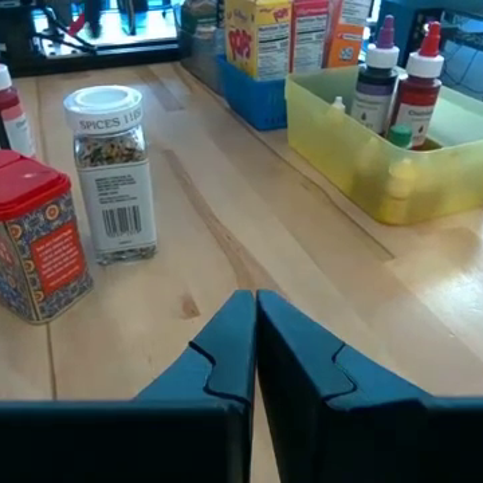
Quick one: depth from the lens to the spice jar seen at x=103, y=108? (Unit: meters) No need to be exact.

about 0.24 metres

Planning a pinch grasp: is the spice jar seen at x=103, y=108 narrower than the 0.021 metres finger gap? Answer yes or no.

no

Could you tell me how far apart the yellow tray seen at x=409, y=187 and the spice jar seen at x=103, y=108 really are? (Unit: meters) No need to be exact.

about 0.21 metres

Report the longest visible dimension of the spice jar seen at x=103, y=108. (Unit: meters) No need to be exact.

about 0.11 metres

